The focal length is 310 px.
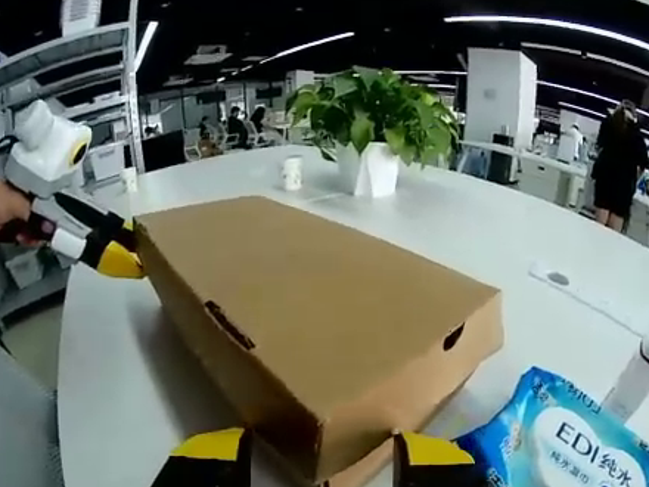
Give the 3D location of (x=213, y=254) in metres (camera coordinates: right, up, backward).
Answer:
(-0.066, -0.005, -0.177)

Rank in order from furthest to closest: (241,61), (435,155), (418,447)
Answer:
(241,61) → (435,155) → (418,447)

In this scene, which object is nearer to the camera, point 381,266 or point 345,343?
point 345,343

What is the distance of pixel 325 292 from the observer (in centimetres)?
14.0

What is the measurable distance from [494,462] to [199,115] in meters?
6.930

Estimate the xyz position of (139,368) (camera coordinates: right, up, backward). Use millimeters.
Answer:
(-170, -108, -231)

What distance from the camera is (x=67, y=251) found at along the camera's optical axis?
20.1 centimetres

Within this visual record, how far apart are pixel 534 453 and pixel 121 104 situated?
2438 mm

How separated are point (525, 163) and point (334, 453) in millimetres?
3366

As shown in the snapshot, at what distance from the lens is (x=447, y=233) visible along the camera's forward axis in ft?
1.683

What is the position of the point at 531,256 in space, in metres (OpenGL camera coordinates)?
(0.347, -0.009, -0.441)

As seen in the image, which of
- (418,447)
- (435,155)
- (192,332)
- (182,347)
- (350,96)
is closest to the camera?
(418,447)

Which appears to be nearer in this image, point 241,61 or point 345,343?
point 345,343

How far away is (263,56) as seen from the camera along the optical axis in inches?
215.31

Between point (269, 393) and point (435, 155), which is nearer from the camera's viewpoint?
point (269, 393)

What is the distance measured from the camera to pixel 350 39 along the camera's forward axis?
4807 mm

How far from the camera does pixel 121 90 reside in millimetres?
2418

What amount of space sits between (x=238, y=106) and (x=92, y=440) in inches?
267.05

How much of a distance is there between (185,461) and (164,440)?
14.2 centimetres

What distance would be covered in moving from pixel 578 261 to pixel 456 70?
6.093 metres

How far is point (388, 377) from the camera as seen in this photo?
3.66 inches

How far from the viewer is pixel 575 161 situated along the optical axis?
363.0cm

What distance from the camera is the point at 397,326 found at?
118mm
